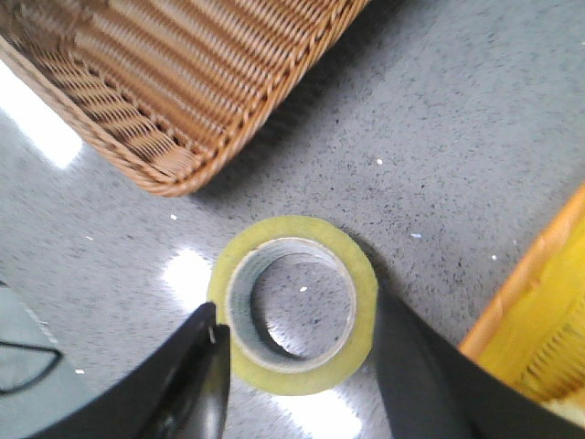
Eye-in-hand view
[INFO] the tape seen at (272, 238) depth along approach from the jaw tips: 0.166 meters
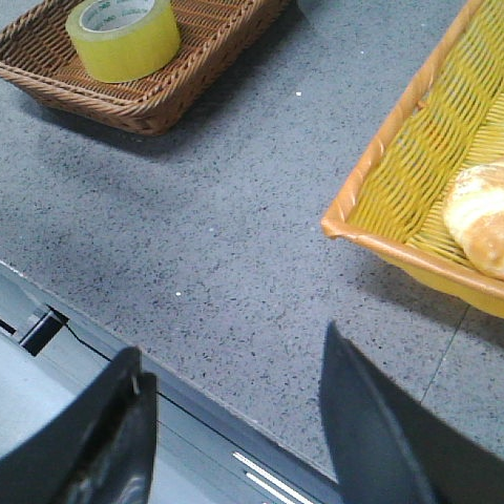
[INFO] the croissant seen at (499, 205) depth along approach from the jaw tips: 0.198 meters
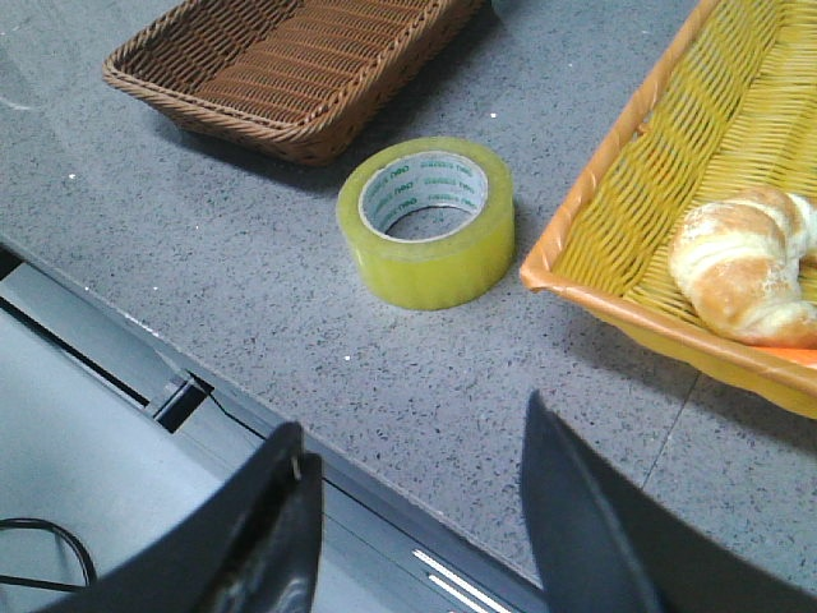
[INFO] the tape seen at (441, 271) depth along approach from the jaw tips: 0.250 meters
